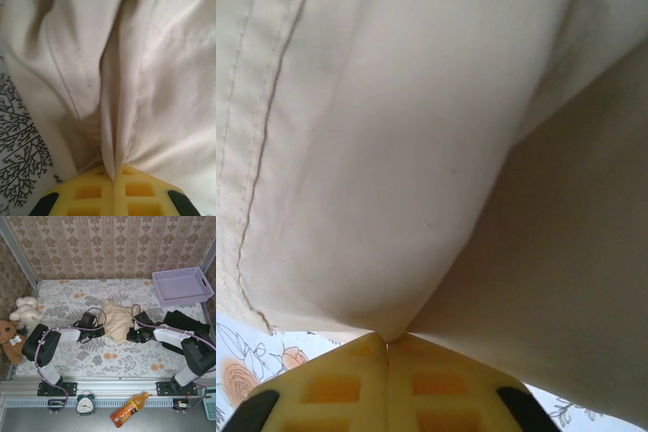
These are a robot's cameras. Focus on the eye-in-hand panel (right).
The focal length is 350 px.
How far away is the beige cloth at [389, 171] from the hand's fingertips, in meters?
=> 0.049 meters, roughly.
